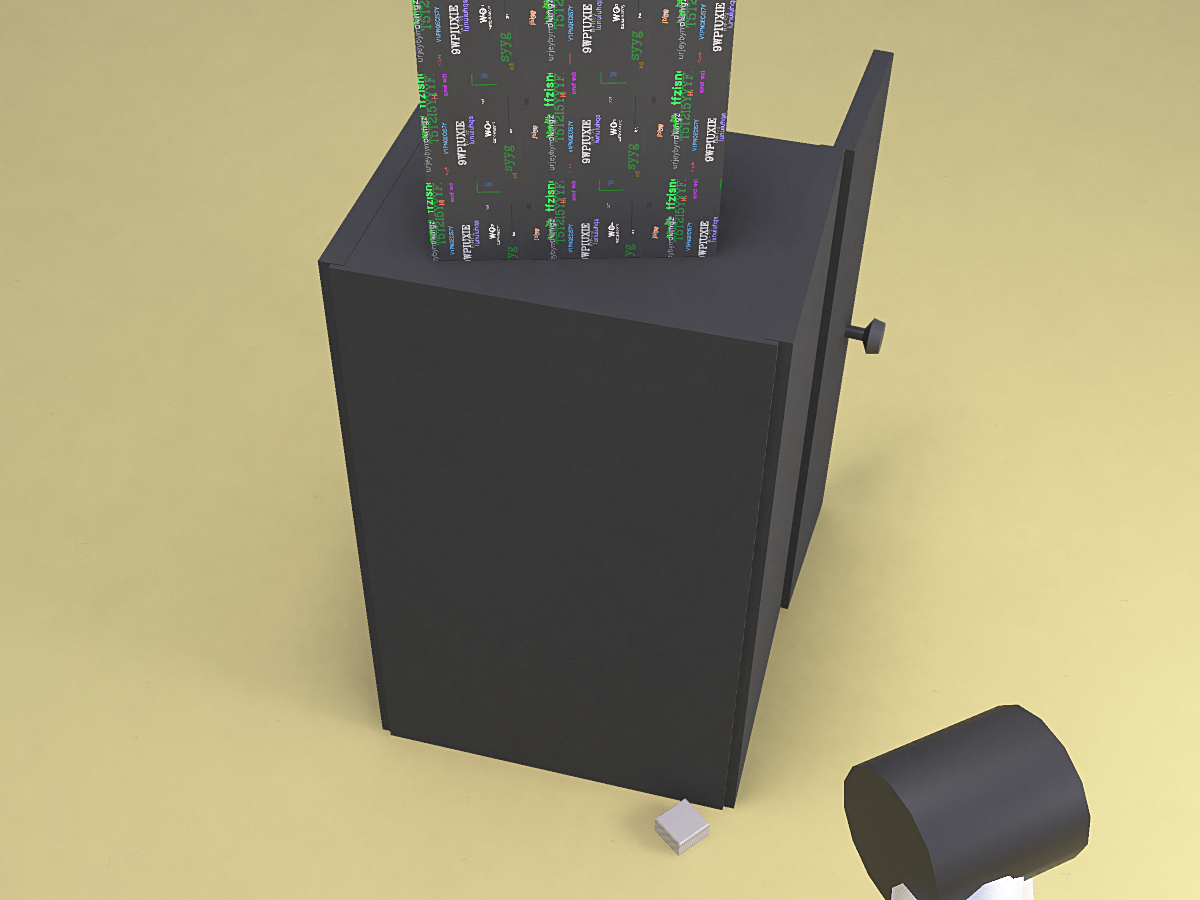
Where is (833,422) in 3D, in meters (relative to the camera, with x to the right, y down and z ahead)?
(0.190, -0.022, 1.284)

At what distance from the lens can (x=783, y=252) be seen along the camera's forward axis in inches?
35.47

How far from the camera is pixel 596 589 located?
101.6 centimetres

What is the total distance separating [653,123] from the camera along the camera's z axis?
834 mm

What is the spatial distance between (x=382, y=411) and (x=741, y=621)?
0.859 ft

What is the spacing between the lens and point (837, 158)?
970 millimetres

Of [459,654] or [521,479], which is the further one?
[459,654]

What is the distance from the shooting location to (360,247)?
899mm

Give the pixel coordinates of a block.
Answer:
[681, 827]

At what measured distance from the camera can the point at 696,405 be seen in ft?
2.905

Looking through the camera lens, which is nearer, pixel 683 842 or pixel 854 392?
pixel 683 842

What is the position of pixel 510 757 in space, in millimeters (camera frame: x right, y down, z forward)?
(-66, 228, 1171)

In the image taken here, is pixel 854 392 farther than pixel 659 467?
Yes

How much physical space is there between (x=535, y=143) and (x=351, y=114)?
3.379ft

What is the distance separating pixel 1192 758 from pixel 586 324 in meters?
0.631

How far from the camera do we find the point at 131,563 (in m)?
1.313

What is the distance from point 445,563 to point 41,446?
0.553 metres

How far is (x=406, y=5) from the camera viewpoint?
1997 millimetres
